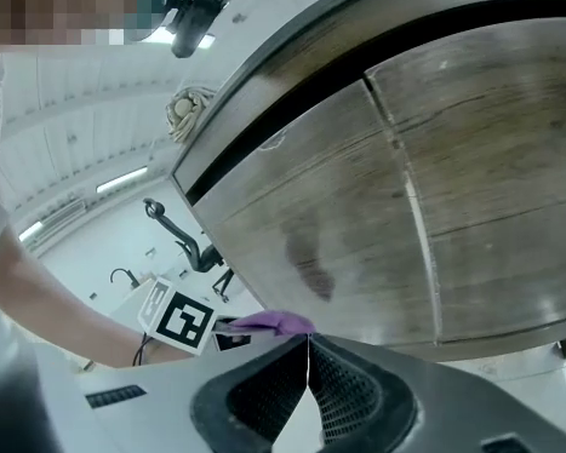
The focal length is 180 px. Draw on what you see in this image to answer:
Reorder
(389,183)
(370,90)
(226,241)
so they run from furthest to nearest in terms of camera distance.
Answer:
(226,241), (389,183), (370,90)

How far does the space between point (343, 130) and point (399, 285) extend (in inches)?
8.96

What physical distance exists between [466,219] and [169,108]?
17.49 inches

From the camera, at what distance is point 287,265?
1.071ft

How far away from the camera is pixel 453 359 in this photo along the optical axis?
0.23 meters

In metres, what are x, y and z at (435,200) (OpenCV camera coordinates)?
(0.167, -0.033, 0.163)

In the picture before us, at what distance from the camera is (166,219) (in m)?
1.62

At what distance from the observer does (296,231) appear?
280mm

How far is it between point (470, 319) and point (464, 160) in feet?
0.85

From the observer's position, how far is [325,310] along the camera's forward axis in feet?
1.12

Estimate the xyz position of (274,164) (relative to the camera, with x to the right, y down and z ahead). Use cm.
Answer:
(-1.2, -8.4, 24.4)

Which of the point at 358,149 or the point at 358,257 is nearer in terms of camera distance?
the point at 358,149

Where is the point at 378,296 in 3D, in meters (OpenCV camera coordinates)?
(0.155, 0.113, 0.261)

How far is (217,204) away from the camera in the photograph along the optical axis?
33.8cm

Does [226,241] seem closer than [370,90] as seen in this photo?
No

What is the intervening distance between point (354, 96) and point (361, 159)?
2.64 inches

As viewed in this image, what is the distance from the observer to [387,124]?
0.16 metres

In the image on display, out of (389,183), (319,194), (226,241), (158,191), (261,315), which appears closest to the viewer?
(389,183)

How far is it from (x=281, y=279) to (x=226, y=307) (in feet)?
4.55

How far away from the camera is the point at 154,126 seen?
3.01 metres

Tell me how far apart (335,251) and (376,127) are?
172mm

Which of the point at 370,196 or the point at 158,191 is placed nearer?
the point at 370,196

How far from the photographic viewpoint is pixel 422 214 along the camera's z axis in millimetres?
177
